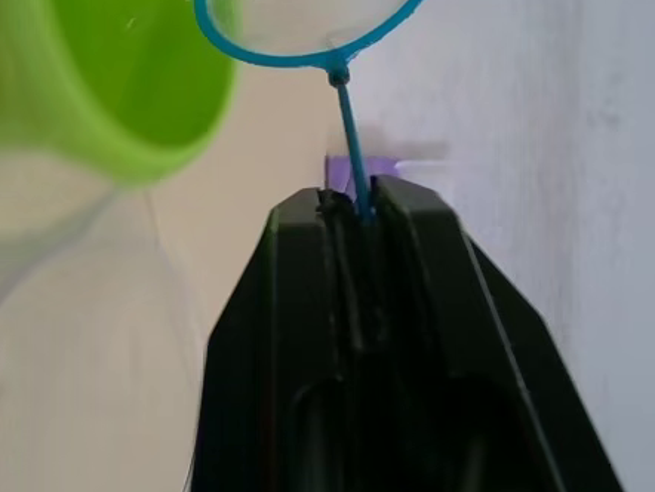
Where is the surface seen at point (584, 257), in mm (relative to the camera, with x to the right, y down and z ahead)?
(319, 13, 737)

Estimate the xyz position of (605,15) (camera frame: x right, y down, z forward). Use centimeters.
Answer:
(30.7, -25.4, 63.3)

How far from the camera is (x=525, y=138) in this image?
702 mm

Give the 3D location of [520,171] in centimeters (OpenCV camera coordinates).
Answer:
(23.7, -9.2, 71.7)

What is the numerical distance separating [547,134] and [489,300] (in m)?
0.69

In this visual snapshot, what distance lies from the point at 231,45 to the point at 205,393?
135 millimetres

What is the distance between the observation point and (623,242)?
0.72 m

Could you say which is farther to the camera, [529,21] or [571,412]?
[529,21]

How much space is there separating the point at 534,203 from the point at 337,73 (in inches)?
23.89

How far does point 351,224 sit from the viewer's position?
0.08 metres

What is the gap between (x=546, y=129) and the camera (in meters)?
0.69

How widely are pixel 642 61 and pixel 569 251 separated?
236 mm

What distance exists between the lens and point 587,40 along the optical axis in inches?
25.46

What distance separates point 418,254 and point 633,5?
695mm

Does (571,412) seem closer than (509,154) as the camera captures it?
Yes

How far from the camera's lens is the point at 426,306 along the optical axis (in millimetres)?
63

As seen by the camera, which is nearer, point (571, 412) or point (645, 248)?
point (571, 412)

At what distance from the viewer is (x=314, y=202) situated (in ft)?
0.27

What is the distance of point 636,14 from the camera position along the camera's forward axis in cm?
62.5

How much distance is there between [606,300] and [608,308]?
0.01 m

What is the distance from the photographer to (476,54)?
2.222 ft
